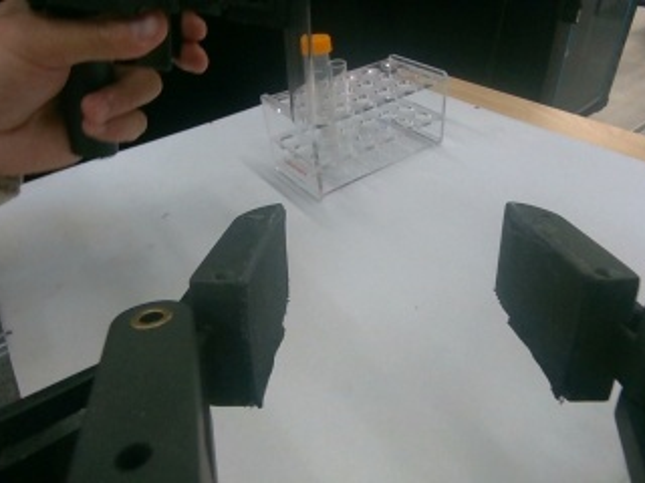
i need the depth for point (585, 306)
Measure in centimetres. 7.0 centimetres
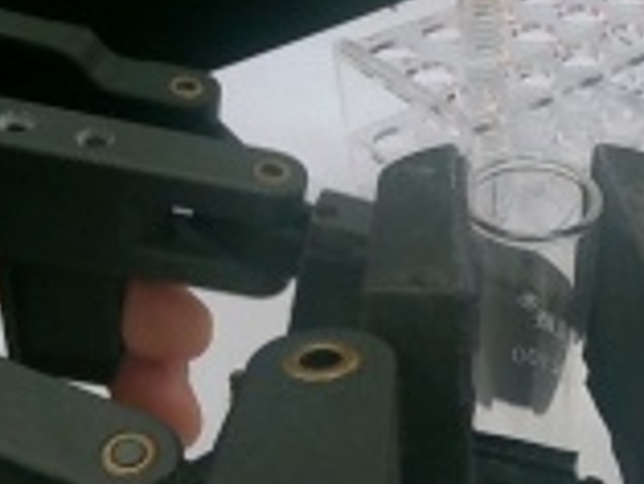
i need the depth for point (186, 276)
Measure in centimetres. 13.8 centimetres
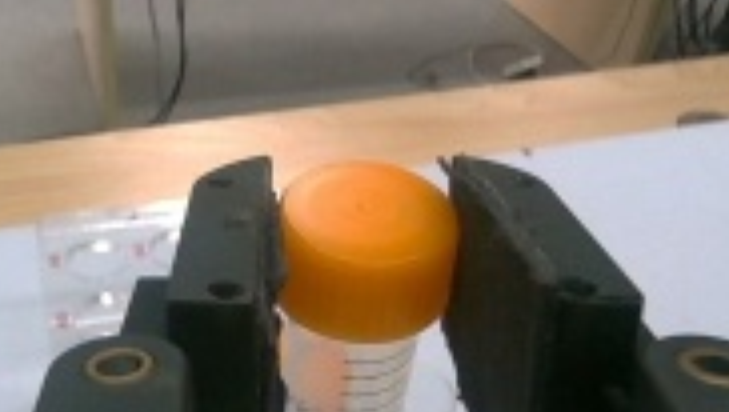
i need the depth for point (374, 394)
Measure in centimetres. 10.2 centimetres
